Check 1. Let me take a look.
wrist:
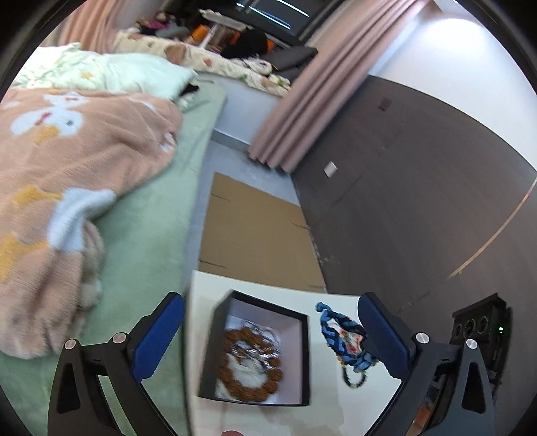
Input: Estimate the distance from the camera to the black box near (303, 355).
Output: That's 20.7 centimetres.
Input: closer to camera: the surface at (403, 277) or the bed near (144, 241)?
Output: The closer one is the bed near (144, 241).
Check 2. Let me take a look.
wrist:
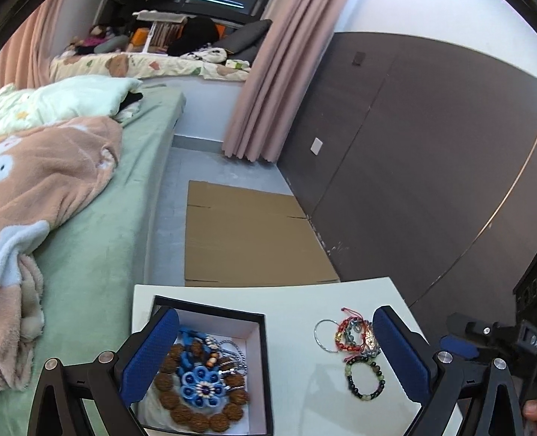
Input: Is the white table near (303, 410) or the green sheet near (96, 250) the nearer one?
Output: The nearer one is the white table.
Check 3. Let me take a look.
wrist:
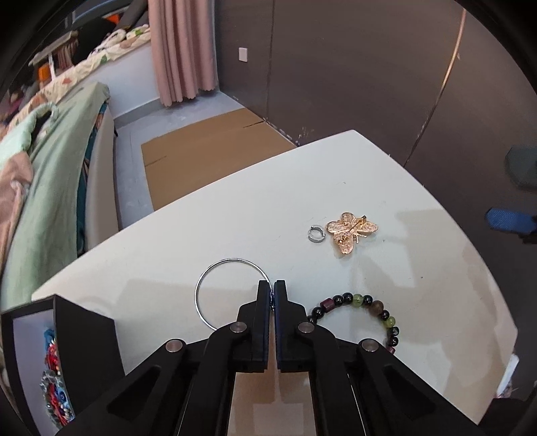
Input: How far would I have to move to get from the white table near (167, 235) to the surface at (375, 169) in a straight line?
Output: Estimated: 20.9 centimetres.
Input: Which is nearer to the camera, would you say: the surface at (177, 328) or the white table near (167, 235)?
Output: The surface at (177, 328), I think.
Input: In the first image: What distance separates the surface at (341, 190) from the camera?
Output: About 121.2 centimetres.
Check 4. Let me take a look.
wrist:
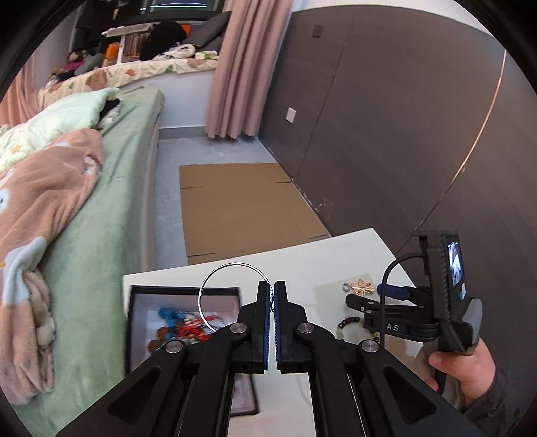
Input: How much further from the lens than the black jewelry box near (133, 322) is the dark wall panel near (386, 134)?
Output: Approximately 49.9 centimetres.
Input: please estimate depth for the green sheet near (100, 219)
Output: The camera is 26.0 centimetres from the green sheet near (100, 219).
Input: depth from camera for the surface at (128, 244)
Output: It's about 29.0 centimetres away.
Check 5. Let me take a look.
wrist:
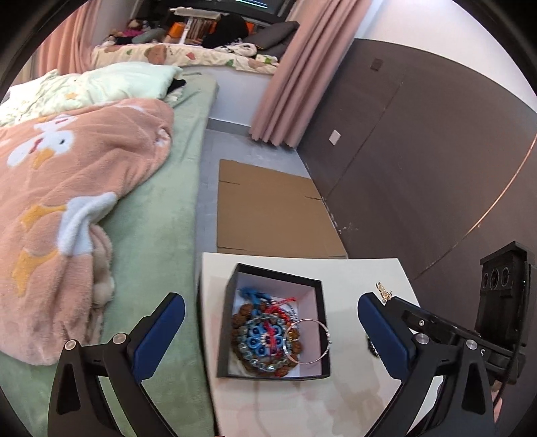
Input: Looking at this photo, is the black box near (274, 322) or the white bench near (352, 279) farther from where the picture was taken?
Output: The white bench is further.
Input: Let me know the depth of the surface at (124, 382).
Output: Maybe 4.0 centimetres.
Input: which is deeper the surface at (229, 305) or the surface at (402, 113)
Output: I'd go with the surface at (402, 113).
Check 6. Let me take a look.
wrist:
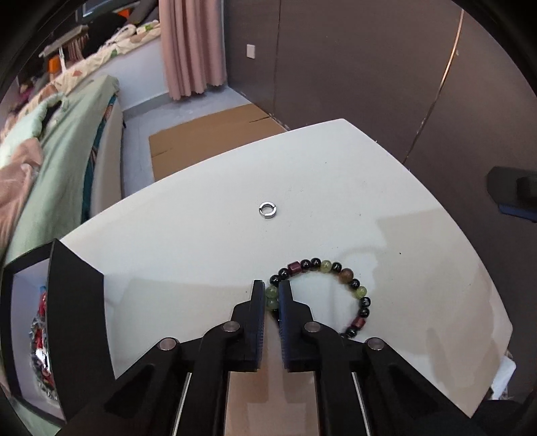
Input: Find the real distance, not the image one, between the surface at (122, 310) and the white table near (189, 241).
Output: Just about 7.5 centimetres.
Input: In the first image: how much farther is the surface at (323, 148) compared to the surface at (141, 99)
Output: Around 113.0 centimetres deeper.
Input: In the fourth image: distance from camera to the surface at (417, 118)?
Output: Estimated at 50.3 centimetres.
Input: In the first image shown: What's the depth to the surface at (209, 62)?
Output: Approximately 104.2 centimetres.
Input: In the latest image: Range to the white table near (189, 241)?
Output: That's 14.5 centimetres.
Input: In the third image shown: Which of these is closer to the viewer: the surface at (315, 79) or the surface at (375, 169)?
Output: The surface at (375, 169) sits closer.
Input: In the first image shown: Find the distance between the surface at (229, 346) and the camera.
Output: Roughly 20.6 centimetres from the viewpoint.
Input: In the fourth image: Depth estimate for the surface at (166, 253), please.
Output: It's about 74.7 centimetres away.
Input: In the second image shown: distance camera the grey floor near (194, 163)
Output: Looks like 145.4 centimetres.
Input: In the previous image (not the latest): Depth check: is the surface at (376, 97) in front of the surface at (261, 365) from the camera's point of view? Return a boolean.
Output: False
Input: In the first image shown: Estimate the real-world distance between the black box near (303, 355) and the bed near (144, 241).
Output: That's roughly 25.2 centimetres.
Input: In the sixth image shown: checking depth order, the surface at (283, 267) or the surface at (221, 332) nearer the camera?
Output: The surface at (221, 332) is the nearer one.
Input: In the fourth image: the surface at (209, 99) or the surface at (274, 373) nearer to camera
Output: The surface at (274, 373) is nearer.
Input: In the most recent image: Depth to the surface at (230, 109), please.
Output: Close to 109.6 centimetres.
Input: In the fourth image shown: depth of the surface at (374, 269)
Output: 32.3 centimetres.
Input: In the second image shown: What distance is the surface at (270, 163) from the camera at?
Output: Depth: 187.2 centimetres.
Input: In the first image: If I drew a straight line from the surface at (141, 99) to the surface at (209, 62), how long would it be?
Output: 112.4 centimetres
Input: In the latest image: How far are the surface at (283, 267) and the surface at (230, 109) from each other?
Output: Around 126.4 centimetres, point to point.
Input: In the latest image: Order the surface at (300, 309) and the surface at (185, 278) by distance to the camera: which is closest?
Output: The surface at (300, 309) is nearer the lens.
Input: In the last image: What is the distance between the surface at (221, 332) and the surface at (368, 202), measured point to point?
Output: Looks like 15.7 centimetres.
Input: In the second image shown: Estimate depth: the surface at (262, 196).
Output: 140.3 centimetres from the camera.
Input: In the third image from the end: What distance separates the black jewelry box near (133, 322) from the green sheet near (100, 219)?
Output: They're about 22.6 centimetres apart.
